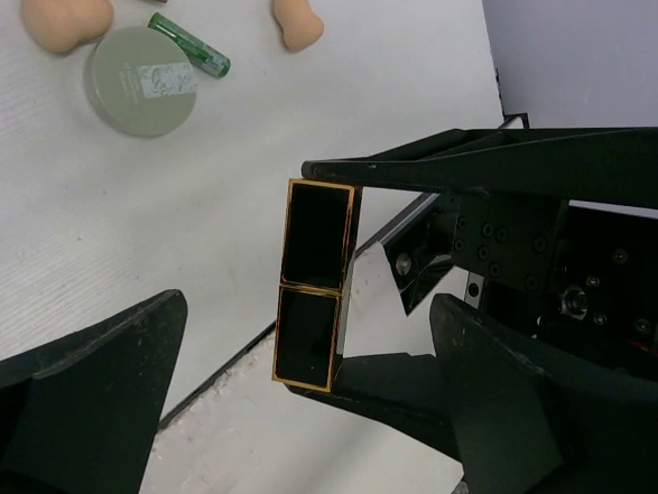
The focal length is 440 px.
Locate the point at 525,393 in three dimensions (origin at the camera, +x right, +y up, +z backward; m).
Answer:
(0.036, -0.027, -0.079)

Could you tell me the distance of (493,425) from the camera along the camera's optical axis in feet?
0.308

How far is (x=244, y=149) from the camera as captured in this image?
0.405 m

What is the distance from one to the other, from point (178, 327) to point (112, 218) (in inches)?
9.20

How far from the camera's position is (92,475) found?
0.089 m

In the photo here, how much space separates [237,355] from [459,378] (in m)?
0.345

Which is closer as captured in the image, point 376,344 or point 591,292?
point 591,292

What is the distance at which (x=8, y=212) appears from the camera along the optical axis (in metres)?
0.292

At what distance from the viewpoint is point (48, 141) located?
303 millimetres

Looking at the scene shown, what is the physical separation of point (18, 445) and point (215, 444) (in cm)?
39.7

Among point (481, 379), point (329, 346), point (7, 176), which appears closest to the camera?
point (481, 379)

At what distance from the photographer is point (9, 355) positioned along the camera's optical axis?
30.3 centimetres

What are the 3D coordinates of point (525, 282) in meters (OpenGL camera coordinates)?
(0.074, -0.014, -0.165)

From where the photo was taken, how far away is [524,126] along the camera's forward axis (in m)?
0.745

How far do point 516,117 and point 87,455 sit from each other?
2.584ft

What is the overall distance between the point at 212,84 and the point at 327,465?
44.9 cm

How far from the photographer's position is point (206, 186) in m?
0.385

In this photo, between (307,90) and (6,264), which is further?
(307,90)

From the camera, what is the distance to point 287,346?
0.160m

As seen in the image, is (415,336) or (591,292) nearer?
(591,292)

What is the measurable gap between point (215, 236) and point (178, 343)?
0.861 ft

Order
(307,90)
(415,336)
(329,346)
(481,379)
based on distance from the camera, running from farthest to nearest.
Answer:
1. (415,336)
2. (307,90)
3. (329,346)
4. (481,379)

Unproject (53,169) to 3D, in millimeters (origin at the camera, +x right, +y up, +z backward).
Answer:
(-196, 55, -307)
